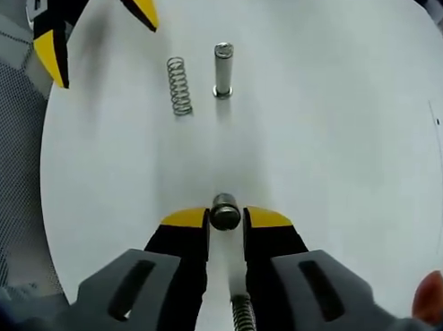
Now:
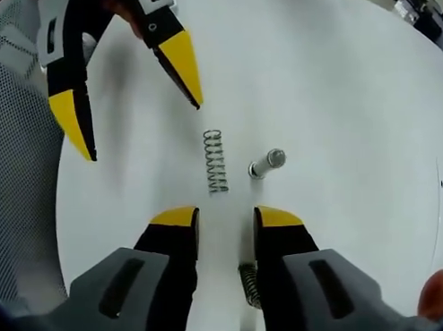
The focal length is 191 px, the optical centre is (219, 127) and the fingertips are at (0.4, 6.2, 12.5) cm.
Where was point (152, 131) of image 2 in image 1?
[123, 72]
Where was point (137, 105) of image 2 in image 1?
[111, 56]
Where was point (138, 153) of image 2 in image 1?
[111, 92]
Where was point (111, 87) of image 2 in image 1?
[90, 49]
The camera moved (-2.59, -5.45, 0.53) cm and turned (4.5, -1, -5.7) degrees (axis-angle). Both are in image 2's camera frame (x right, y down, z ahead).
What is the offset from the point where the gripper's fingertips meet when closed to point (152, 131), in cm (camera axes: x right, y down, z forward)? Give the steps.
In image 1: (123, 72)
Lens distortion: too large to triangulate
Estimated depth: about 17.1 cm
Right of the camera: about -6.3 cm
Down from the camera: about 0.3 cm
Offset = (right, down, depth) - fingertips = (-6.3, 0.3, 17.1) - (0.4, 6.2, 12.5) = (-6.7, -5.9, 4.6) cm
Between the fingers? no
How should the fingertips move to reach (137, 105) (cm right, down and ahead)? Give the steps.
In image 1: (111, 56)
Lens distortion: too large to triangulate
Estimated depth: about 18.0 cm
Right of the camera: about -8.3 cm
Down from the camera: about -2.3 cm
Offset = (right, down, depth) - fingertips = (-8.3, -2.3, 18.0) - (0.4, 6.2, 12.5) = (-8.7, -8.5, 5.5) cm
Between the fingers? no
